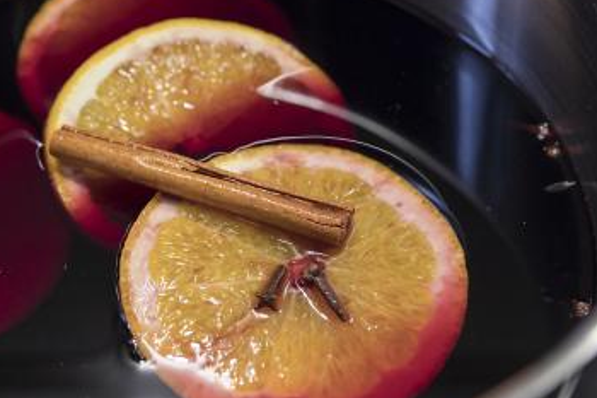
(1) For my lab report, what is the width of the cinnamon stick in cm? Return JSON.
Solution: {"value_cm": 0.8}
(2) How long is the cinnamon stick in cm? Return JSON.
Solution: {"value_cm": 7.2}
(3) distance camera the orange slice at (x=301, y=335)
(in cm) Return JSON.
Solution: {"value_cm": 38.6}
